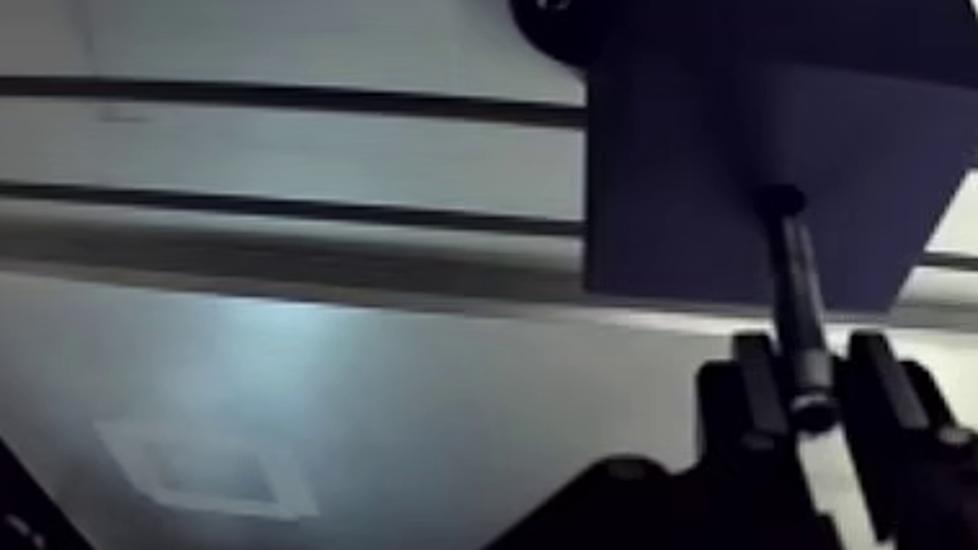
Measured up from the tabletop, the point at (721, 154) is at 7 centimeters.
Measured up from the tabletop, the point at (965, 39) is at 5 centimeters.
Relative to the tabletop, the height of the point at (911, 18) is 5 centimeters.
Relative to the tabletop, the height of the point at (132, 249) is 0 centimeters.
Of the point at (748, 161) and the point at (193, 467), the point at (193, 467) is lower.
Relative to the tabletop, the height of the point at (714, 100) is 7 centimeters.
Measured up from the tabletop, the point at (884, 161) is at 7 centimeters.
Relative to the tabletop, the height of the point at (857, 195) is 7 centimeters.
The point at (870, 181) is 7 centimeters above the tabletop.
